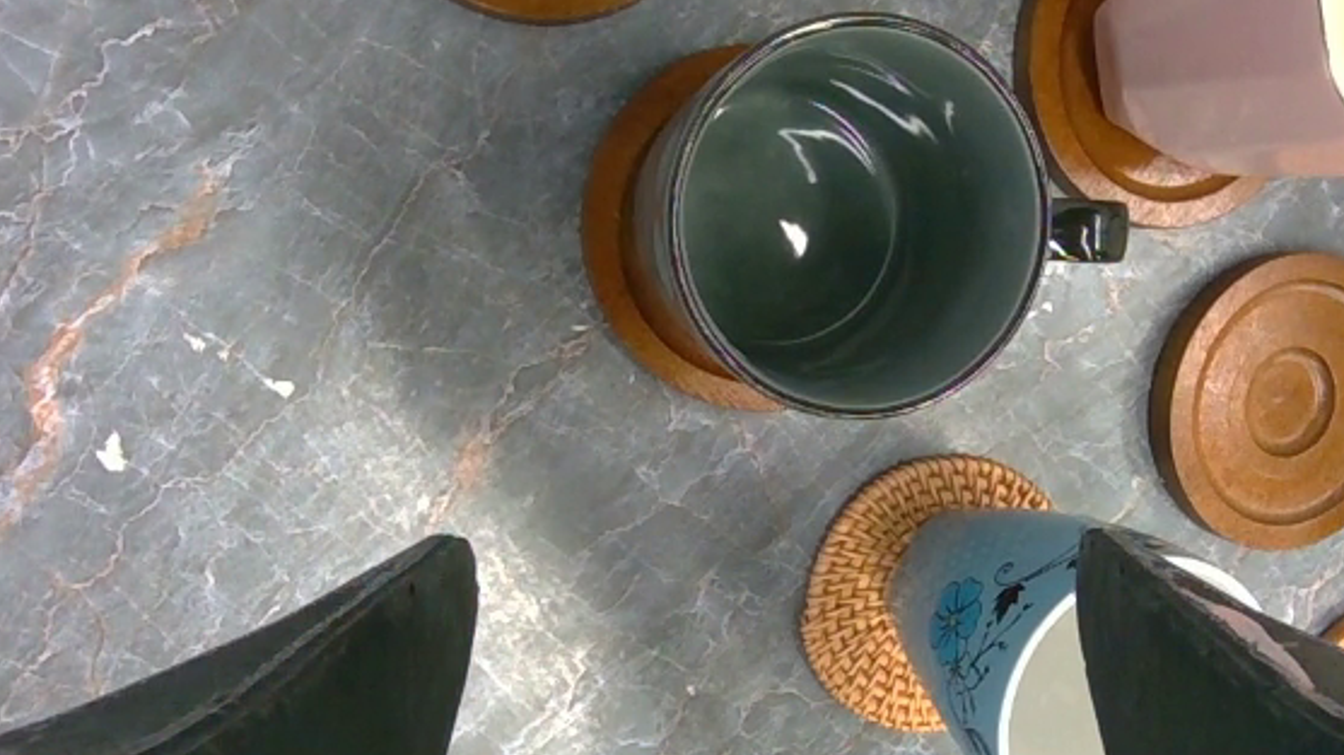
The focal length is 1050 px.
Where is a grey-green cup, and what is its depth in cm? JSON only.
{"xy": [848, 225], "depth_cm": 31.7}
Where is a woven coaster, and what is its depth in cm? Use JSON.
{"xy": [855, 654], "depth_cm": 35.4}
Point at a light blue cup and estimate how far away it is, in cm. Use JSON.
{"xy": [983, 577], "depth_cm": 27.6}
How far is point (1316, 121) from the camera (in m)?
0.24
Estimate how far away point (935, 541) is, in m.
0.33
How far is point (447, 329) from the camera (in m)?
0.30
